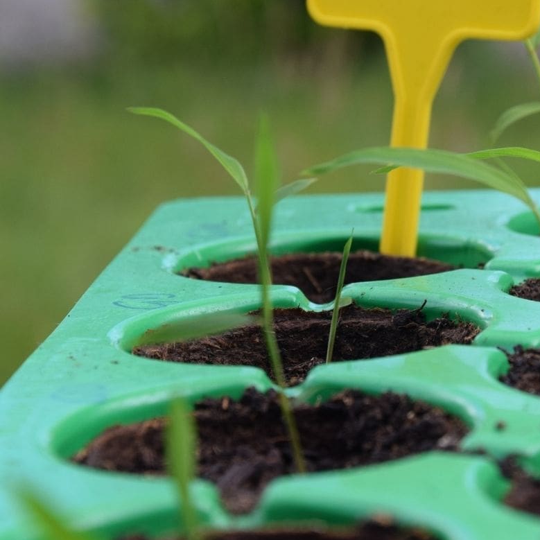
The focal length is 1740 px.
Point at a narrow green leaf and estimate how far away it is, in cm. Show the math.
Location: (431, 165)
Endpoints: (312, 167), (518, 179)
Size in the image = √((518 − 312)² + (179 − 167)²) = 206 px
True size ≈ 3.5 cm
Depth = focal length × true size ÷ size in the image = 1740 × 3.5 ÷ 206 = 29.6 cm
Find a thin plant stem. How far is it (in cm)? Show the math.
Location: (274, 345)
Endpoints: (247, 193), (299, 471)
Size in the image = √((299 − 247)² + (471 − 193)²) = 283 px
True size ≈ 4.8 cm
Depth = focal length × true size ÷ size in the image = 1740 × 4.8 ÷ 283 = 29.5 cm
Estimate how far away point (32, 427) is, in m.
0.302
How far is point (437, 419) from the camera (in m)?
0.306
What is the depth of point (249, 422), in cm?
31.9
